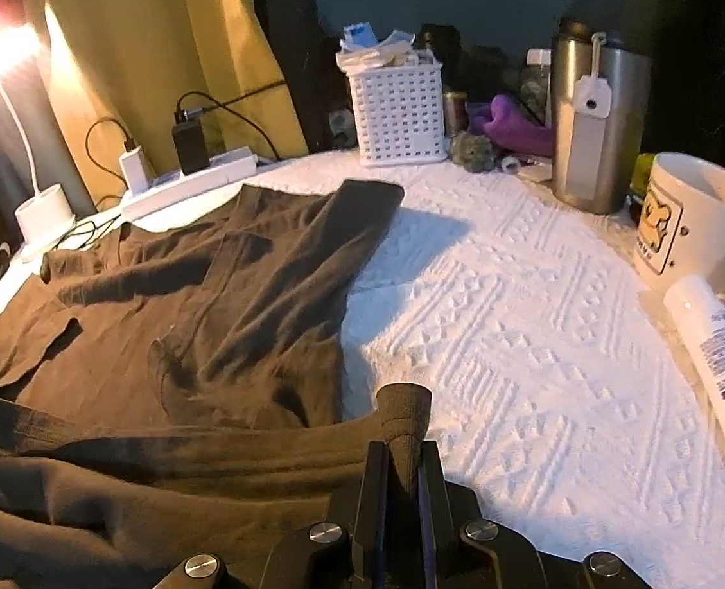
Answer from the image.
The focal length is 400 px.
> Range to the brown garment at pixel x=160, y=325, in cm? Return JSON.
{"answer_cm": 25}
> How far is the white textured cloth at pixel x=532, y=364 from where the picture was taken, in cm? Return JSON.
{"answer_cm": 18}
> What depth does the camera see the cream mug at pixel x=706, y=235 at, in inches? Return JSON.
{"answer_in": 6}
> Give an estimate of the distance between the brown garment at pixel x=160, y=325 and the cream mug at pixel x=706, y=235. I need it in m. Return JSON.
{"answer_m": 0.35}
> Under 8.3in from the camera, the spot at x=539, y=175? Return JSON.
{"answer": false}
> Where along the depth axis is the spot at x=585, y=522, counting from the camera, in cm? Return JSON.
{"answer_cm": 11}
